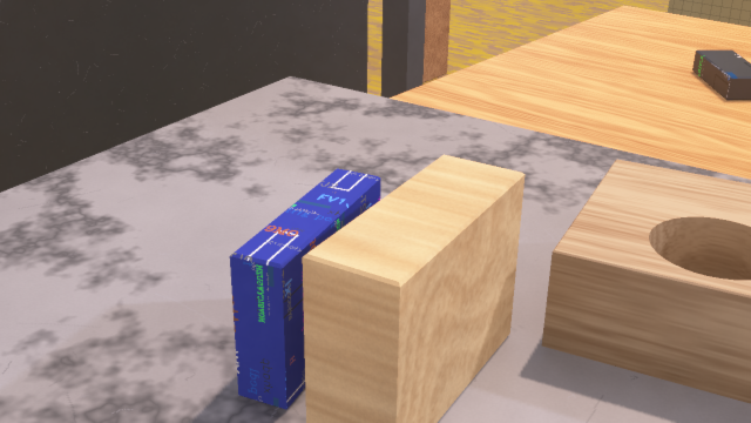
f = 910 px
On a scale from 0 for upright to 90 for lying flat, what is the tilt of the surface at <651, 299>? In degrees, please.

about 0°

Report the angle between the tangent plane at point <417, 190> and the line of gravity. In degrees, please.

about 90°

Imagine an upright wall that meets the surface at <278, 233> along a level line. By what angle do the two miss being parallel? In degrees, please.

about 90°

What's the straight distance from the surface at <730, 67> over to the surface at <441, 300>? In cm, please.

about 34.7 centimetres

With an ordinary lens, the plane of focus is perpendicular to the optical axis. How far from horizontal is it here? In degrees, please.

about 64°

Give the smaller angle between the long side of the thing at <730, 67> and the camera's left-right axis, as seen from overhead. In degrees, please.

about 88°

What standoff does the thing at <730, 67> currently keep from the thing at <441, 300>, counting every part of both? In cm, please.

about 27.6 centimetres

